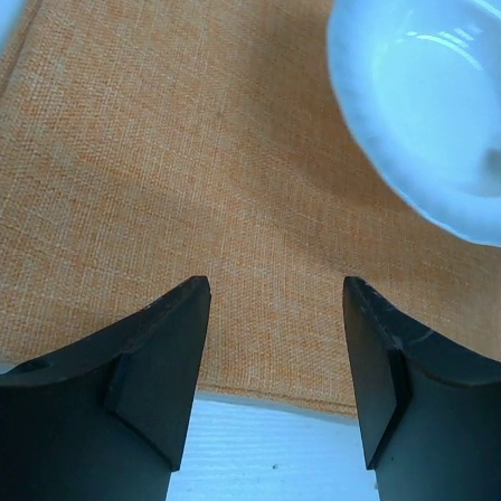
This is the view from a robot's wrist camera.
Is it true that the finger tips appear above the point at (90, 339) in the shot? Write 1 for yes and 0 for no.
1
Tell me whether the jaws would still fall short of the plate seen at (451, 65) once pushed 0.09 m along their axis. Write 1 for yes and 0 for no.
1
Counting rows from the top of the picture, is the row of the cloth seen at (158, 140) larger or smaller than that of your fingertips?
smaller
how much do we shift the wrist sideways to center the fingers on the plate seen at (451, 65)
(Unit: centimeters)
right: 10.3 cm
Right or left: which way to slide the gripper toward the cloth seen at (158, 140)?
left
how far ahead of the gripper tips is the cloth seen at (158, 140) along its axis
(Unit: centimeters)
9.2 cm
